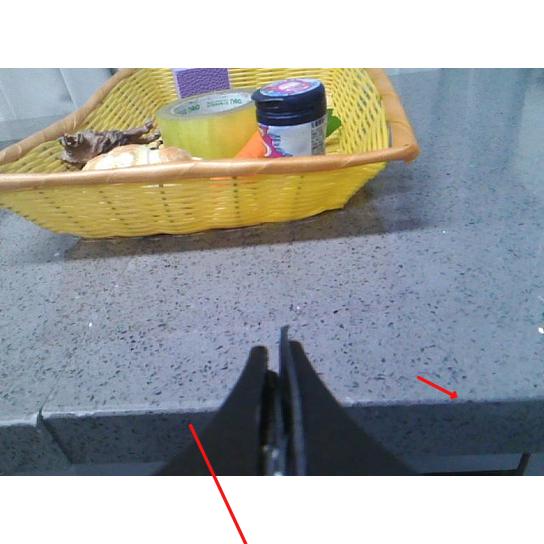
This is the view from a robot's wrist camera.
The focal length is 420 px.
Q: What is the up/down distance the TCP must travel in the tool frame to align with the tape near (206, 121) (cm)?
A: 5.8 up
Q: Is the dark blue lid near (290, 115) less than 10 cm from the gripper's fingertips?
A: No.
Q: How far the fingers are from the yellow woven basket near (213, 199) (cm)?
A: 17.1
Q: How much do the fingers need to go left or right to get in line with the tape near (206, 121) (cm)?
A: 5.9 left
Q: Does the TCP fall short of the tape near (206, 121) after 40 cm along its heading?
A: No.
